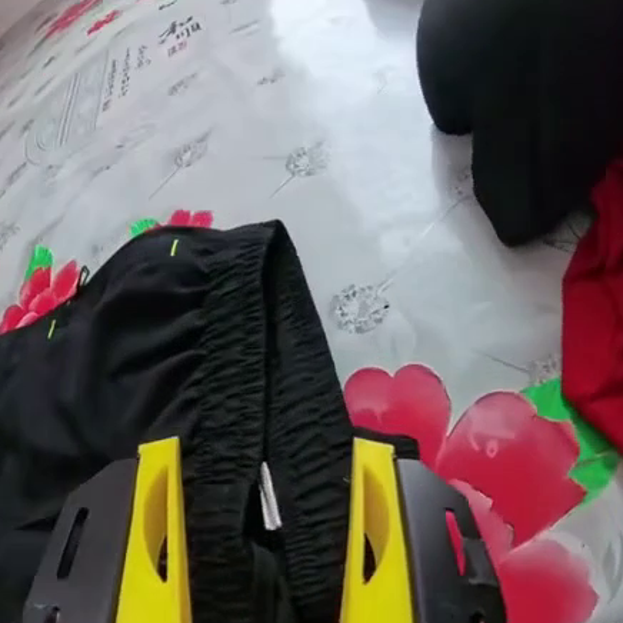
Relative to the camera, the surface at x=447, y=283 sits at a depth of 25.8 centimetres.
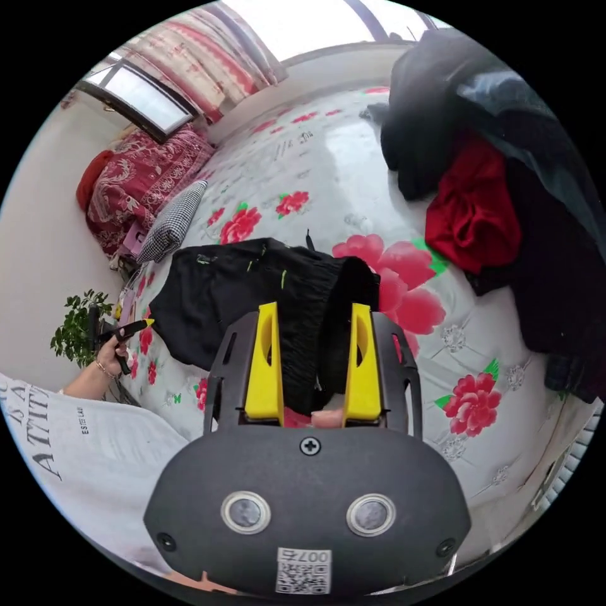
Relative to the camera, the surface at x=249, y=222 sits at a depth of 43.7 centimetres.
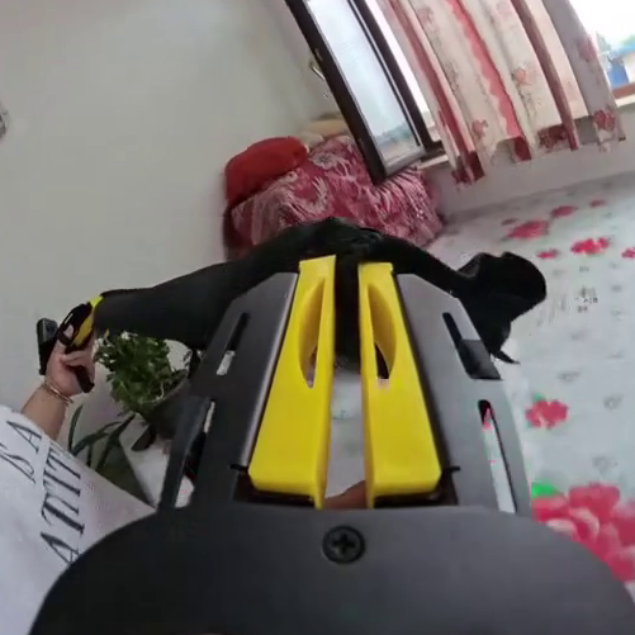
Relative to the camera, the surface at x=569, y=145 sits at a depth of 136.8 centimetres.
